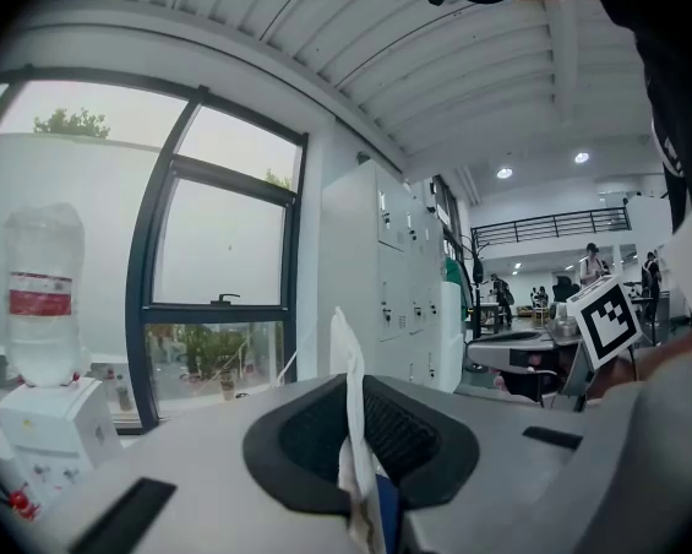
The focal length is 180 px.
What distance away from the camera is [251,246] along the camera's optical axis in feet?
3.91

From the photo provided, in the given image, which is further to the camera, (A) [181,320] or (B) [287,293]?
(B) [287,293]

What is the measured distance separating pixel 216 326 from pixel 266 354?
1.358 feet

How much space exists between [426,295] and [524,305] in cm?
709.1

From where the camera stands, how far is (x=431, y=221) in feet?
4.83

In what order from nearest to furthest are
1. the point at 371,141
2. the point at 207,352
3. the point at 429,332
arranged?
the point at 207,352 < the point at 429,332 < the point at 371,141

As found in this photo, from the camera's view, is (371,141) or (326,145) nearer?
(326,145)

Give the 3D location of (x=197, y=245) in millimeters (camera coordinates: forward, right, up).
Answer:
(952, -895, 196)

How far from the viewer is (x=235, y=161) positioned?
1154 mm

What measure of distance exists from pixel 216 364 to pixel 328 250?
103.7 cm

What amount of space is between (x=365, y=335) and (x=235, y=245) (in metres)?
0.99

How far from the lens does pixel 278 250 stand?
1.33 metres

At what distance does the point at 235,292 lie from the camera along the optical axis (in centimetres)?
110.1

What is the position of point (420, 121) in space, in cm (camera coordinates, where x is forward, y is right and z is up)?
(168.6, 83.4, 179.5)

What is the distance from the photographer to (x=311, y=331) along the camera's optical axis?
44.64 inches

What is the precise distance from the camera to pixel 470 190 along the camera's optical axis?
5.76 meters

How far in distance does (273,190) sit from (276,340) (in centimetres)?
113.2

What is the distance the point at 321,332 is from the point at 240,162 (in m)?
1.37

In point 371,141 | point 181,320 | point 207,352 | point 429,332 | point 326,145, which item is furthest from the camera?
point 371,141

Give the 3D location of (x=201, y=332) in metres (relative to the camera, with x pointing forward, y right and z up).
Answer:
(0.959, -0.900, -0.336)

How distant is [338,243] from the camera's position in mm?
1029

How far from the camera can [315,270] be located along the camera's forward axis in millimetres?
1173
